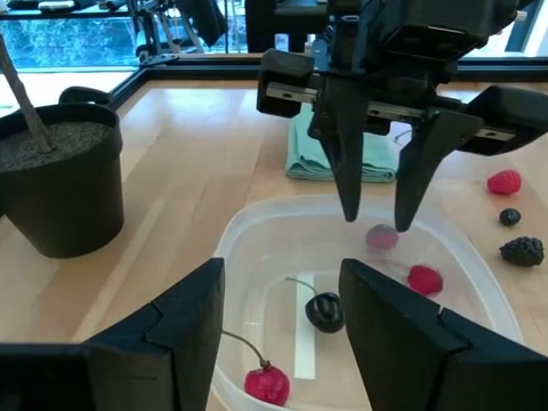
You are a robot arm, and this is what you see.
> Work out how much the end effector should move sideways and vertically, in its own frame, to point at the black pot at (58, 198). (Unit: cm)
left by 14.8 cm, then down by 2.7 cm
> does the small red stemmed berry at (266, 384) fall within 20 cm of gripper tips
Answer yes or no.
yes
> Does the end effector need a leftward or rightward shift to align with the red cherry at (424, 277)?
right
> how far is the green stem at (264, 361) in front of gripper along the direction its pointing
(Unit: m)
0.076 m
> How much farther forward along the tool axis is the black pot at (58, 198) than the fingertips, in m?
0.155 m
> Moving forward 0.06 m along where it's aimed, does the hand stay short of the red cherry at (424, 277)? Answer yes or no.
yes
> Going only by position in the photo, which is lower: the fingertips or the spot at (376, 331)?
the spot at (376, 331)
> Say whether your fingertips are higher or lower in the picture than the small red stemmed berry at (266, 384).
higher
